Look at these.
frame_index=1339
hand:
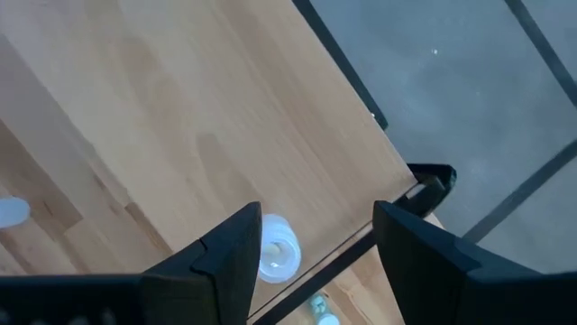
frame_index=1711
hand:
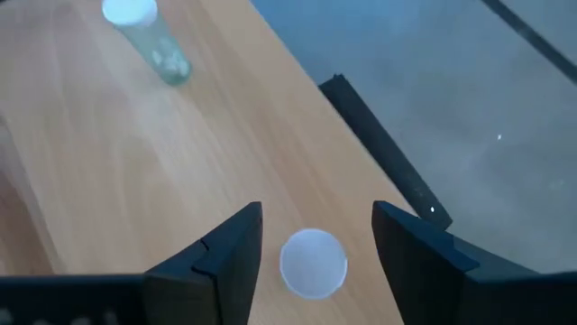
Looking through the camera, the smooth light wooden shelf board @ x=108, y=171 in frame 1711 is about 0.2 m away.
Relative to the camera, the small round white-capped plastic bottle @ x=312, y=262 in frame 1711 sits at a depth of 0.1 m.
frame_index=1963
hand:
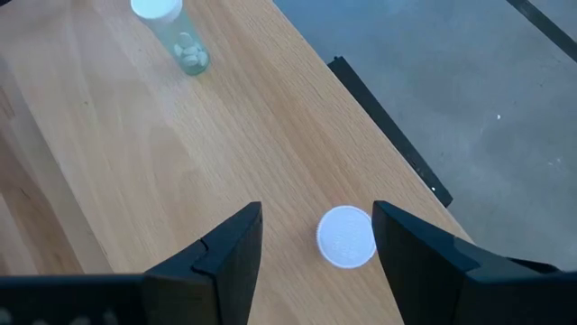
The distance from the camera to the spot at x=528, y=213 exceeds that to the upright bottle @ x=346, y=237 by 1.0 m.
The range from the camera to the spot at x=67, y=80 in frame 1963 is 0.2 m.
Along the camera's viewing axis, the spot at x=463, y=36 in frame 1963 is 1.3 m out.
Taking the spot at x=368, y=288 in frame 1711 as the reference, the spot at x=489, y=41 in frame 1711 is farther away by 1.2 m.
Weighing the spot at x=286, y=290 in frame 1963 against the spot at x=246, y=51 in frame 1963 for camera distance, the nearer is the spot at x=286, y=290 in frame 1963.
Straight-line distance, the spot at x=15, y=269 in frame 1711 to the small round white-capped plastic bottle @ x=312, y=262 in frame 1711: 0.4 m.
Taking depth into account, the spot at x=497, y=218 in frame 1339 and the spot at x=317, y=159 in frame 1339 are 1.5 m apart.
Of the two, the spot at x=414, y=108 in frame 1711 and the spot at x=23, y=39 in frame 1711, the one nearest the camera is the spot at x=23, y=39 in frame 1711.
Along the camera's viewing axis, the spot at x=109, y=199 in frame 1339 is 0.4 m out.
